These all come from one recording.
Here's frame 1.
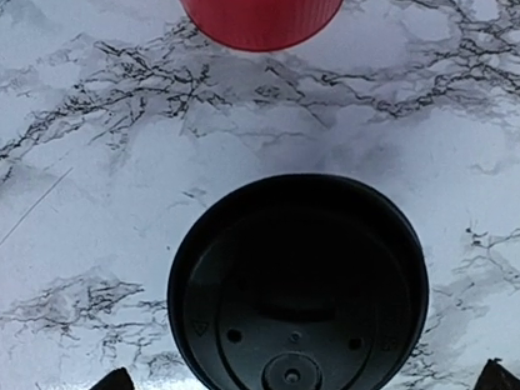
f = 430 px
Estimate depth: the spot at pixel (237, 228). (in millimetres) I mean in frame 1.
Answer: Roughly 128 millimetres from the viewpoint.
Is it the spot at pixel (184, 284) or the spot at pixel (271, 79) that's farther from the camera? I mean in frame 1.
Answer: Farther: the spot at pixel (271, 79)
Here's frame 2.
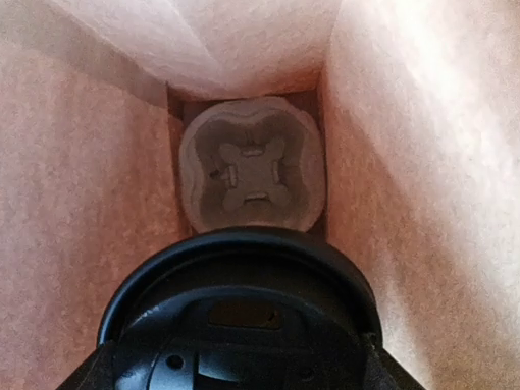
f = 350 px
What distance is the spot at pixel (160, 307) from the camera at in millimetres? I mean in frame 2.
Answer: I'd estimate 77 millimetres.
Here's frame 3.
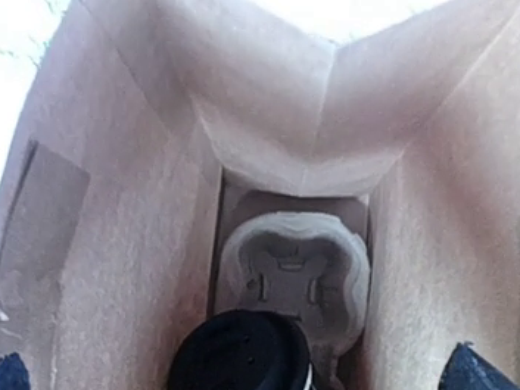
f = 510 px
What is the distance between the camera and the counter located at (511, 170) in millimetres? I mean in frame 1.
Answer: Maybe 239 millimetres.
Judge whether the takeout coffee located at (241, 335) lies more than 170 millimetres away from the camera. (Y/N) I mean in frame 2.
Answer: N.
